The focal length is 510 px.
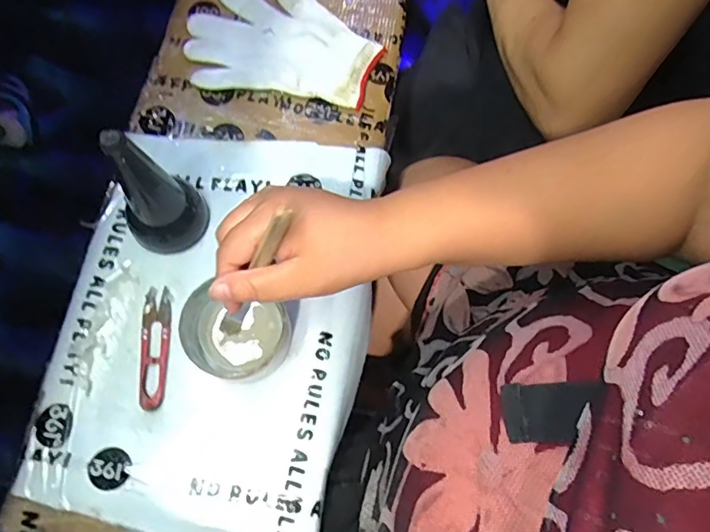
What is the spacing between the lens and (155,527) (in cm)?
39.9

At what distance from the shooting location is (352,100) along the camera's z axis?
1.727ft

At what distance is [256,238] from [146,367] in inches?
7.59

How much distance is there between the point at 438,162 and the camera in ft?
2.04

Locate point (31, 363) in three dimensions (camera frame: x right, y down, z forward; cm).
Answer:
(-31.5, 9.5, 49.8)

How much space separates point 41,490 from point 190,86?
389mm

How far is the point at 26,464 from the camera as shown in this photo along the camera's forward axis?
408 millimetres

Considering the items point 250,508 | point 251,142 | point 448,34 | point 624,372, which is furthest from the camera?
point 448,34

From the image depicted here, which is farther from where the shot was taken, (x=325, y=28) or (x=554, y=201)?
(x=325, y=28)

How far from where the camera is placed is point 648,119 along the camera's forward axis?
0.31 metres

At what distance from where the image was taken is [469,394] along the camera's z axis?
0.31 meters

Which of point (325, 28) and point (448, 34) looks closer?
point (325, 28)

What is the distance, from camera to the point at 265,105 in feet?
1.72

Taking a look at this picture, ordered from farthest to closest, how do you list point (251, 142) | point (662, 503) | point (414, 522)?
point (251, 142), point (414, 522), point (662, 503)

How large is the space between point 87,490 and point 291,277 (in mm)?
258

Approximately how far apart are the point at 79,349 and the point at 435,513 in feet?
1.05

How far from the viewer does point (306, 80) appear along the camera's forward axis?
0.52 metres

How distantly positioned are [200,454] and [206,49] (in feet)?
1.31

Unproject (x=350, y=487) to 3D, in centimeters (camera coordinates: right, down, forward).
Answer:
(-0.4, 19.5, 45.0)

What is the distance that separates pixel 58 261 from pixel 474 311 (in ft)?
1.36

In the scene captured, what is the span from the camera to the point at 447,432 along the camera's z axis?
307 mm

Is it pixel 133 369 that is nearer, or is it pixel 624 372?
pixel 624 372

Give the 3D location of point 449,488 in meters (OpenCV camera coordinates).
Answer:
(0.053, 0.125, 0.287)
